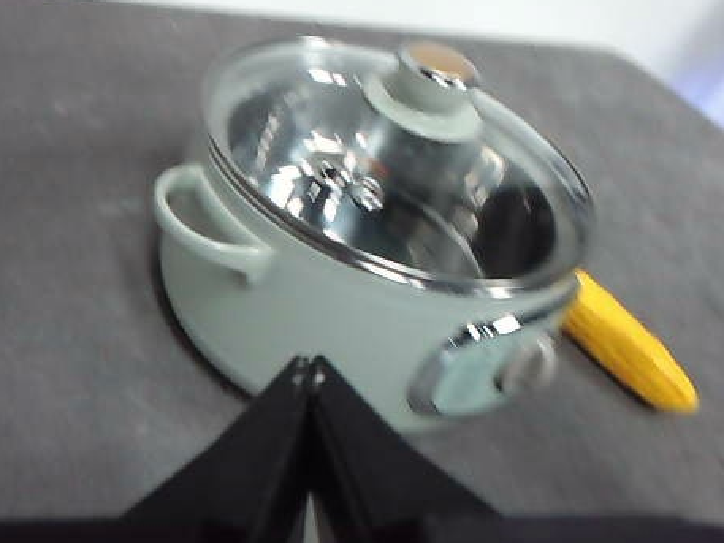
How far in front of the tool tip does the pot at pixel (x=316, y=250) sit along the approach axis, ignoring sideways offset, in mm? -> 193 mm
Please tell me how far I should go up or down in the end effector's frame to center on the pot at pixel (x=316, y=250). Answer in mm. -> Down by 51 mm
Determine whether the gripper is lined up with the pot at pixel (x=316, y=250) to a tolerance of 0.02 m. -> No
